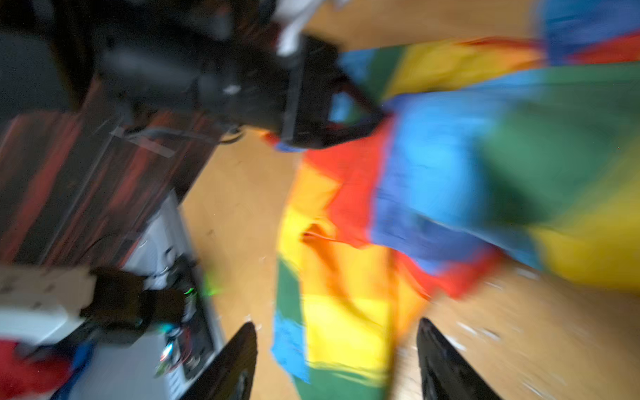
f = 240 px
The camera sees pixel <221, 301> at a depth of 38 cm.
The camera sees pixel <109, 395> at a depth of 49 cm.
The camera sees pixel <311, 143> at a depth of 17 cm.
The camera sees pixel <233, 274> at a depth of 39 cm.
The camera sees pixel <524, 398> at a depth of 16 cm.
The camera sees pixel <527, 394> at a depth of 16 cm.
